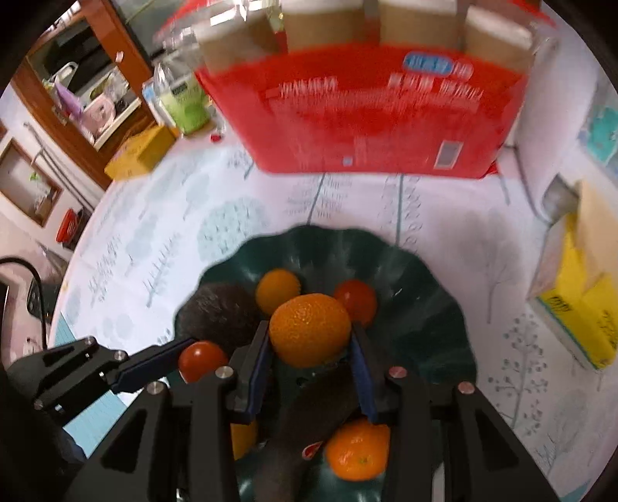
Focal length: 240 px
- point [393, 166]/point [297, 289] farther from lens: Point [393, 166]
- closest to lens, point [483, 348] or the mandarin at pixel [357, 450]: The mandarin at pixel [357, 450]
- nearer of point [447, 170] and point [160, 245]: Point [447, 170]
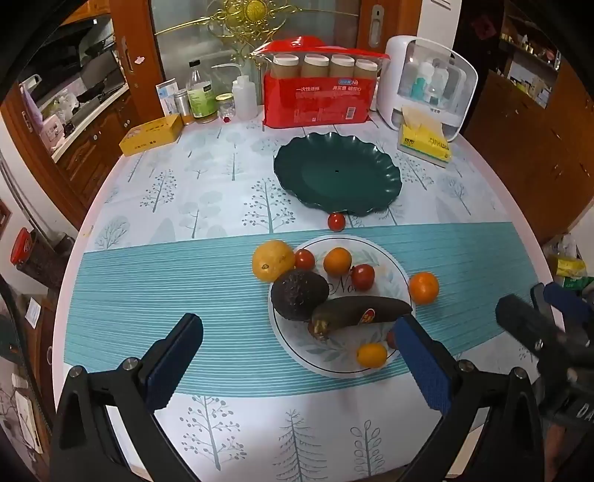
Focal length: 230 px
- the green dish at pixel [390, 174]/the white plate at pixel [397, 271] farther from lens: The green dish
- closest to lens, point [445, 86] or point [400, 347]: Point [400, 347]
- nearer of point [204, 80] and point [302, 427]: Point [302, 427]
